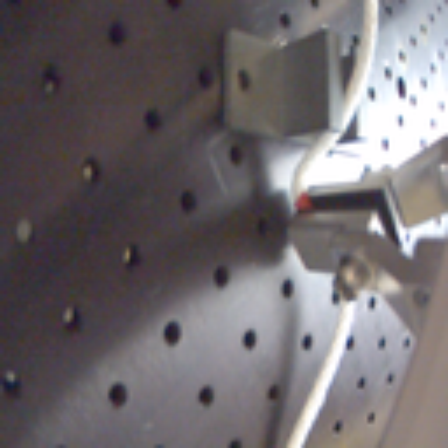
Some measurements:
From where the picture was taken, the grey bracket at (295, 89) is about 0.138 metres away.
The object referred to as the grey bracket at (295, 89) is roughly 0.042 metres long.
